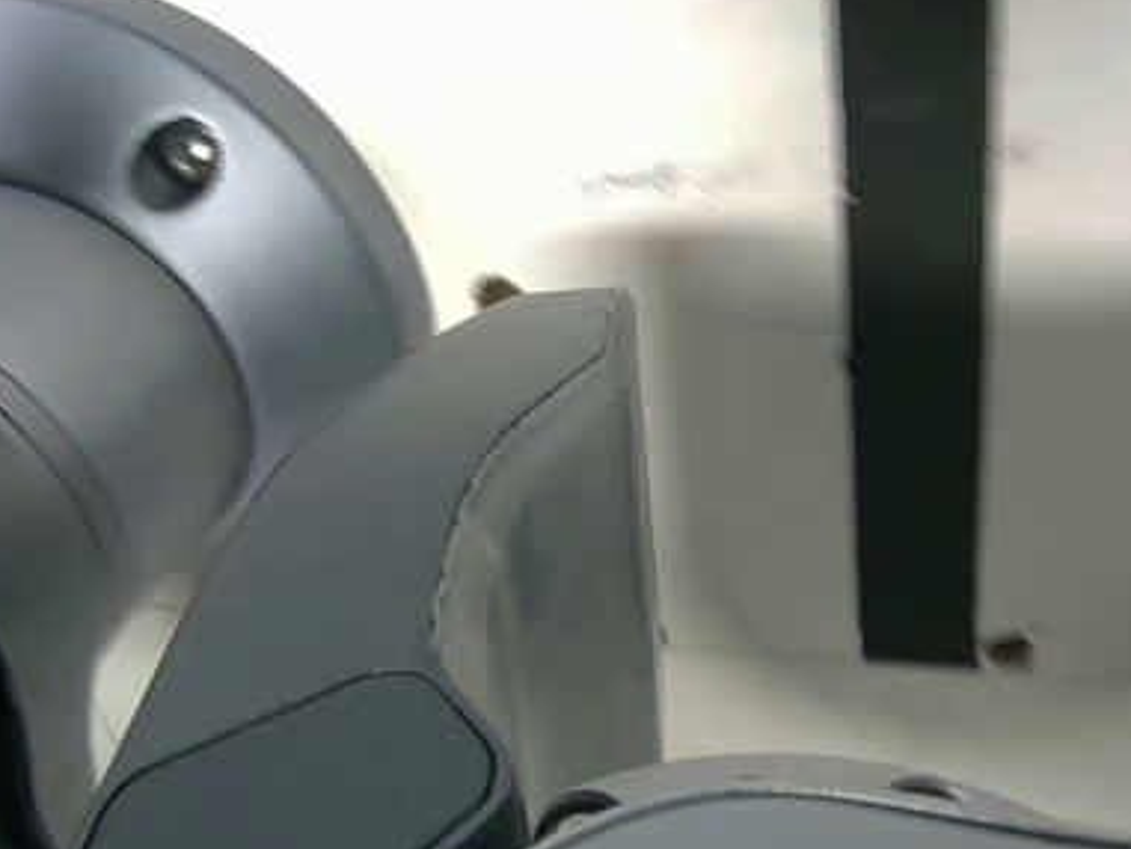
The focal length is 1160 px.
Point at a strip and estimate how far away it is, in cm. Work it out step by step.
Location: (906, 167)
Edges: (844, 181), (989, 181)
Span in pixels = 989 − 844 = 145 px
True span ≈ 1.9 cm
Distance from the camera = focal length × true span / span in pixels = 1160 × 1.9 / 145 = 15.2 cm
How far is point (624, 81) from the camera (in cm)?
15.6
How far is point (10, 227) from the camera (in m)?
0.152
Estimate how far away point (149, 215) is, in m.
0.160
